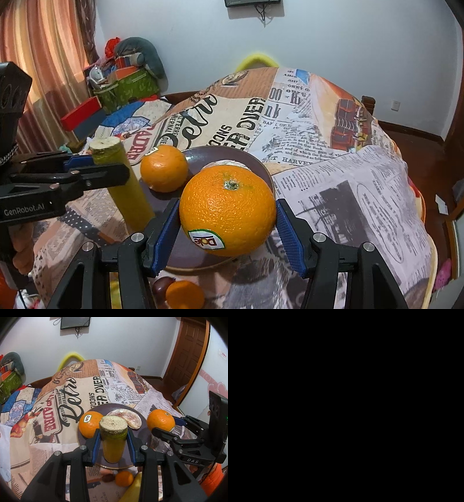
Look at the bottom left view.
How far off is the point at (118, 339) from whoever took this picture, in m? Looks like 1.077 m.
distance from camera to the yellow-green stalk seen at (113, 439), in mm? Approximately 98 mm.
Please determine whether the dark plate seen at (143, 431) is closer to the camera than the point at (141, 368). yes
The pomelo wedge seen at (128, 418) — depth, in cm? Around 24.5 cm.
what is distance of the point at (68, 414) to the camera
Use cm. Depth: 24.5 cm.
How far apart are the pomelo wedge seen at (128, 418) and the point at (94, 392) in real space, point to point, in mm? Around 192 mm, point to point.
